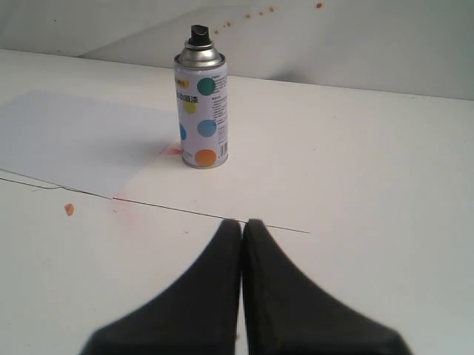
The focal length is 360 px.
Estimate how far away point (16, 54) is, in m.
0.822
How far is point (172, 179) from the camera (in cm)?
44.5
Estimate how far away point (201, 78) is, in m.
0.395
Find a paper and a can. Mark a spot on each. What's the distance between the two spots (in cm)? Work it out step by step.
Paper: pixel (75, 141), depth ≈ 51.4 cm
Can: pixel (201, 111), depth ≈ 41.7 cm
Gap in the image plane ≈ 18.8 cm
Depth gap = 51.4 − 41.7 = 9.7 cm
Straight-line distance = √(gap in the image plane² + depth gap²) = √(18.8² + 9.7²) = 21.2 cm
